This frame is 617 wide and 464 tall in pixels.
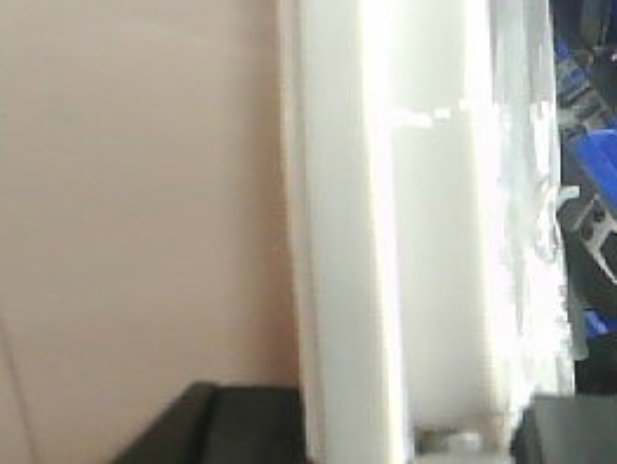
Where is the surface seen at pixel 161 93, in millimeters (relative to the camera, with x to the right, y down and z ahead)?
(-15, -14, 118)

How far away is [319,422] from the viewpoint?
0.311ft

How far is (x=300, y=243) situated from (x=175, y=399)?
0.02m

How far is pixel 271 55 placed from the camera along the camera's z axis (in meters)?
0.12

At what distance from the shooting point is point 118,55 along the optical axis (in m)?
0.12

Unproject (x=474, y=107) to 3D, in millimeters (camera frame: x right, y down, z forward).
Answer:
(14, -11, 99)

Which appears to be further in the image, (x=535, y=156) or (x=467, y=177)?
(x=535, y=156)

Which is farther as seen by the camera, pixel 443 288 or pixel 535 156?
pixel 535 156

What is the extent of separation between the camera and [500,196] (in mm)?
107

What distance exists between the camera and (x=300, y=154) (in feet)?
0.31

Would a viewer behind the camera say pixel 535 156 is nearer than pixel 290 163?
No

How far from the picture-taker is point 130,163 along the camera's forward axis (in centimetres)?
11.8

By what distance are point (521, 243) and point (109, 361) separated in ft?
0.15

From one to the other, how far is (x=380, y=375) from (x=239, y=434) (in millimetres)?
14

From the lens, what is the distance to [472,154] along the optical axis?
9.9 centimetres

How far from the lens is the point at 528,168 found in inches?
6.01

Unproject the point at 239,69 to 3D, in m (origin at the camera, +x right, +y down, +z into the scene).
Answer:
(-0.007, -0.016, 0.117)

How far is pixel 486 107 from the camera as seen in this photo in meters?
0.10
